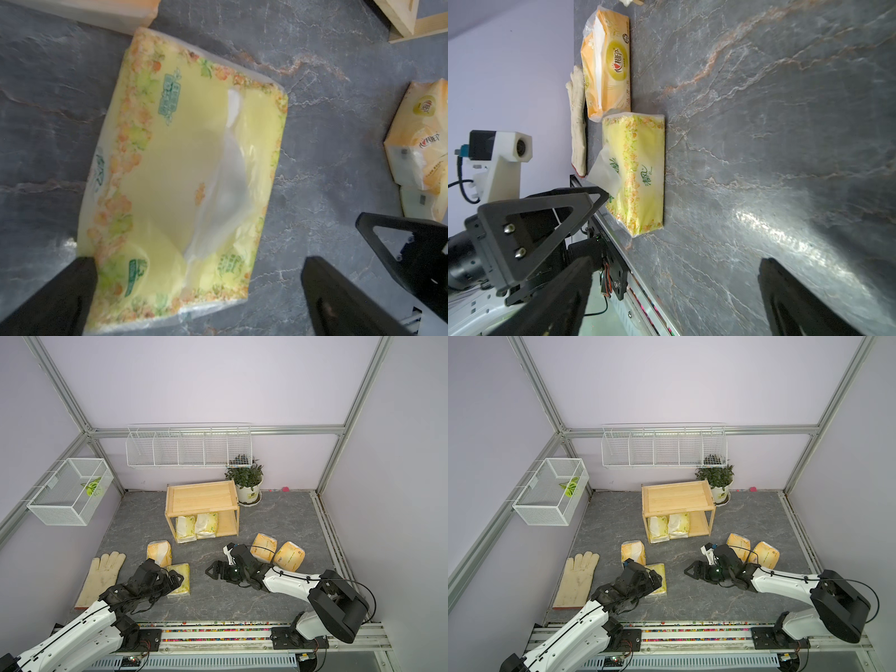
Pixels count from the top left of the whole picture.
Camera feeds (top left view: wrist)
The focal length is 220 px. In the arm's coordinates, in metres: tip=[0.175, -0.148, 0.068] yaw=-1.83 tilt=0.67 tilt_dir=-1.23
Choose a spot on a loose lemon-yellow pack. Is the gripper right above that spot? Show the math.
Loose lemon-yellow pack: pixel (184, 154)
Where the gripper would land: (184, 257)
Offset right in the image ≈ 0.001 m
Offset up in the image ≈ 0.046 m
Image right, in the arm's axes = (cos(yaw), sin(yaw)) = (cos(-1.83), sin(-1.83)) = (-0.256, -0.967)
Image up, in the arm's axes = (-sin(yaw), cos(yaw)) = (0.967, -0.256)
Move = offset right × image right + offset up × image up = 0.001 × (-0.256, -0.967) + 0.046 × (0.967, -0.256) = (0.044, -0.013) m
Goal = tip + move = (0.175, -0.148) + (0.044, -0.013) = (0.219, -0.161) m
Distance to move = √(0.044² + (-0.013)²) = 0.046 m
Lined up (within 0.02 m)? 0.046 ≥ 0.02, so no
